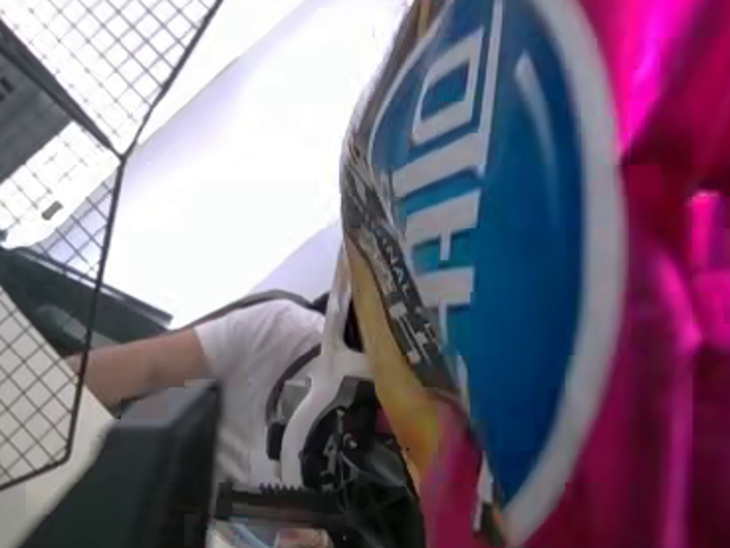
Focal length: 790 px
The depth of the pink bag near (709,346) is 0.06m.
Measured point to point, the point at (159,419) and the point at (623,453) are 0.05m apart.
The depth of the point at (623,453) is 0.07m.
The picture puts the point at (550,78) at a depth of 0.07m.
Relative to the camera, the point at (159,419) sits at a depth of 0.08m.
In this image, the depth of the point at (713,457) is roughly 0.06m.
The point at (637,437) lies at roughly 0.07m from the camera.
